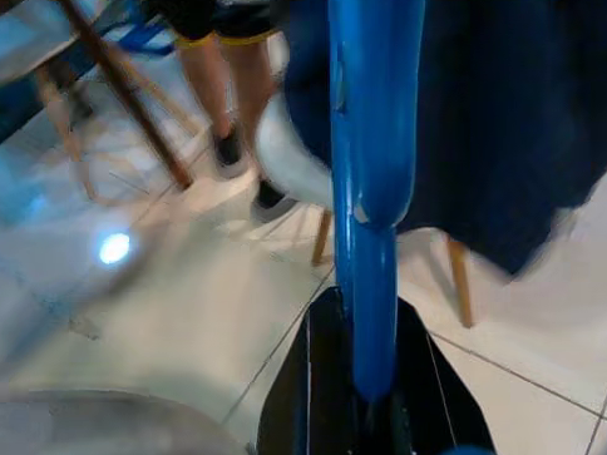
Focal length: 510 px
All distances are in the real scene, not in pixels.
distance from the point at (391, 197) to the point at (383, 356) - 0.9 inches.
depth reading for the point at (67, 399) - 18.0 inches.
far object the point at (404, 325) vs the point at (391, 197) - The point at (404, 325).
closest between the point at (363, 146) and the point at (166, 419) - The point at (363, 146).
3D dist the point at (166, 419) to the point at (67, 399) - 4.2 inches.
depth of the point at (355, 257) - 2.6 inches.
